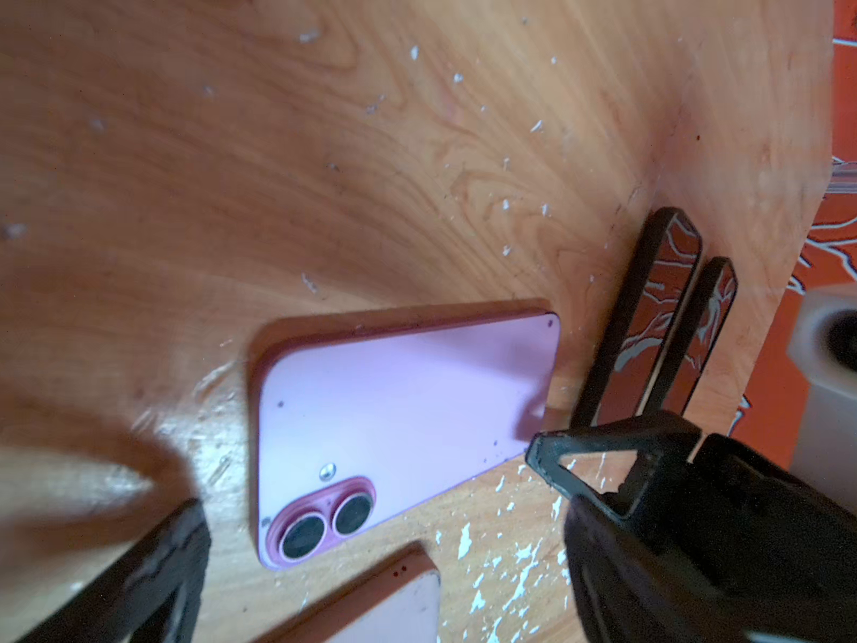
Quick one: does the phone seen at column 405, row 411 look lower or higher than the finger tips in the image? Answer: higher
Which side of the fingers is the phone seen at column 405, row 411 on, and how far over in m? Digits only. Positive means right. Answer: 0.010
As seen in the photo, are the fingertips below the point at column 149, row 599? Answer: no
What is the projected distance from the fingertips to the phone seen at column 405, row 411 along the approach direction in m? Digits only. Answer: 0.040
